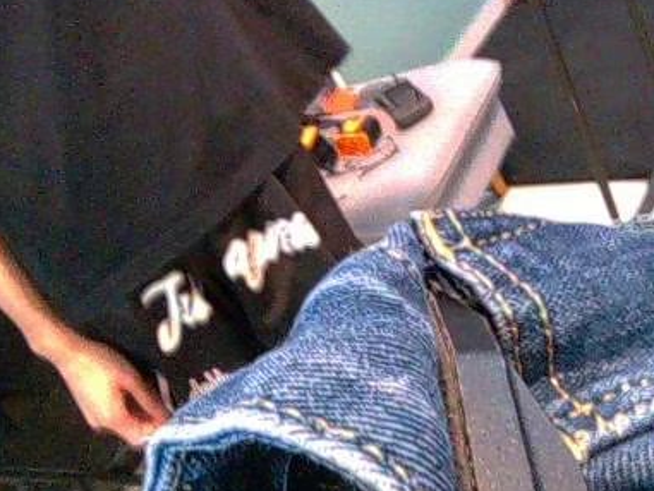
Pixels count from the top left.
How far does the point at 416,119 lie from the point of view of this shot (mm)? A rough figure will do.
1347 mm.
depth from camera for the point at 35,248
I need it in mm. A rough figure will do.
650 mm.
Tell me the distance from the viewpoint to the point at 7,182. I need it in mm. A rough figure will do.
624 mm.
